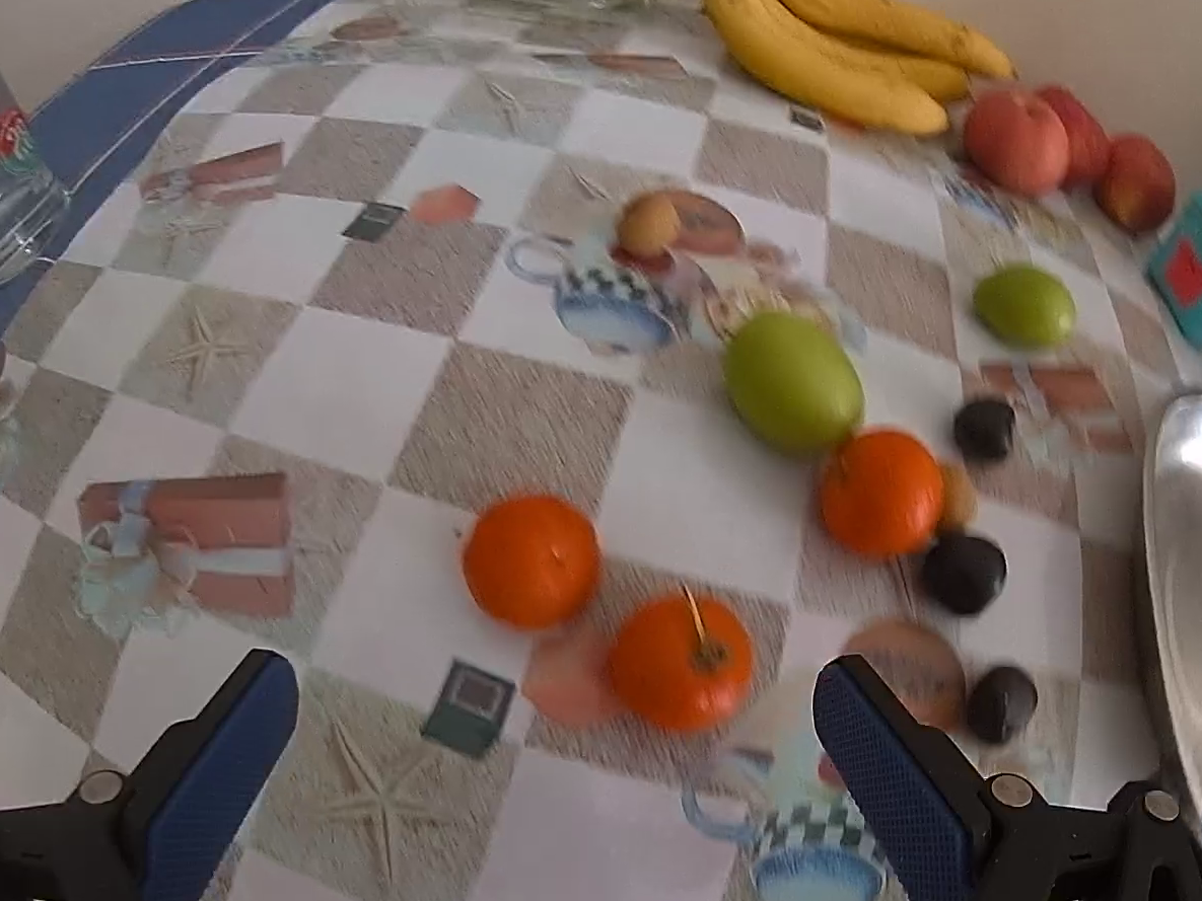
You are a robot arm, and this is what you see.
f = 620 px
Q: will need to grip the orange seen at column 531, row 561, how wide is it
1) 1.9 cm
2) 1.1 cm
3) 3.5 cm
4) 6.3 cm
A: 3)
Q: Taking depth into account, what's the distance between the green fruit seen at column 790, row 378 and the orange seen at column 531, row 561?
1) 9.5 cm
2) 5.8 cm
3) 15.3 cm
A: 1)
